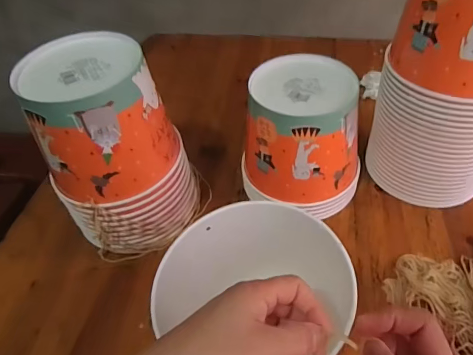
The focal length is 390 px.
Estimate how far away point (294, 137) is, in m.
0.439
